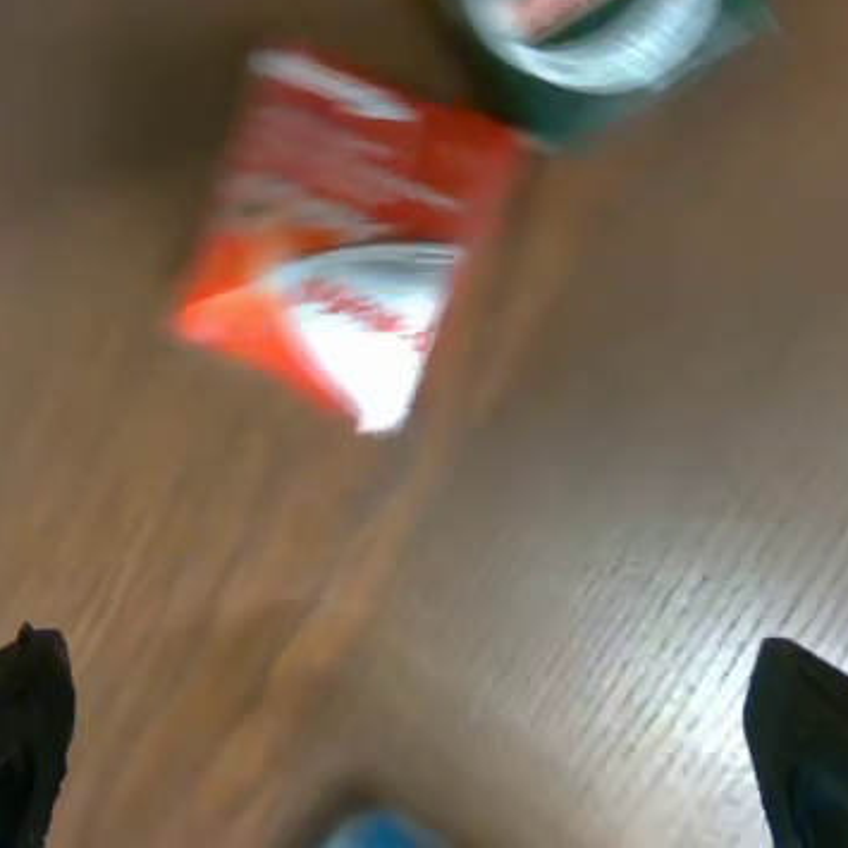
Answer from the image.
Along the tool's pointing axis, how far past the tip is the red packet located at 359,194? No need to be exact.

Around 13 cm to go.

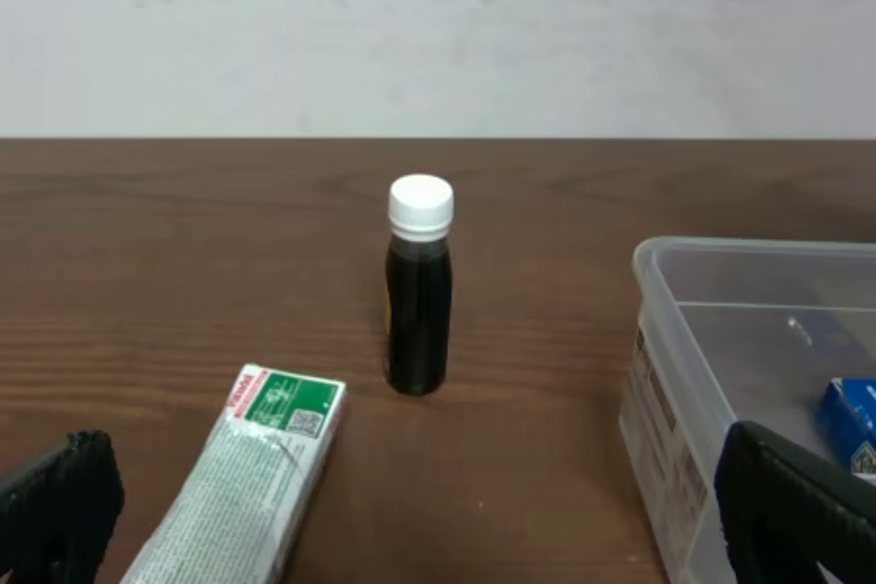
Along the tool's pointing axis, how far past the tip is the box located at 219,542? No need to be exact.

Around 9 cm to go.

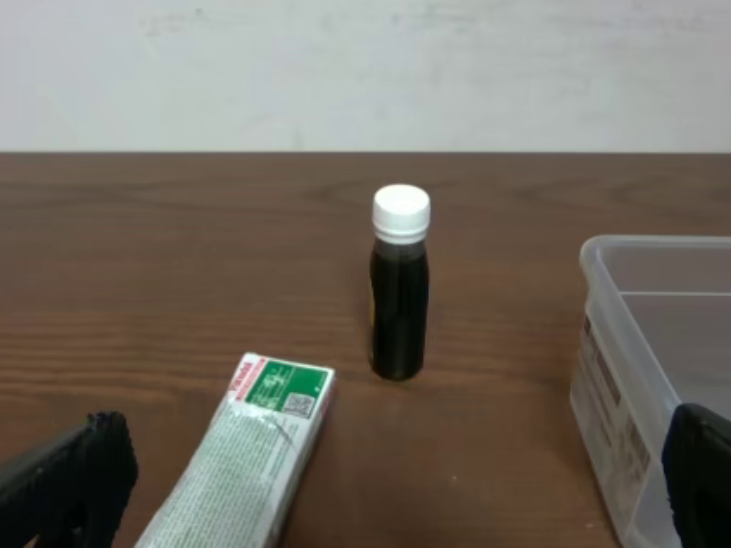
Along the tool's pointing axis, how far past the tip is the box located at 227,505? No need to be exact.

Around 9 cm to go.

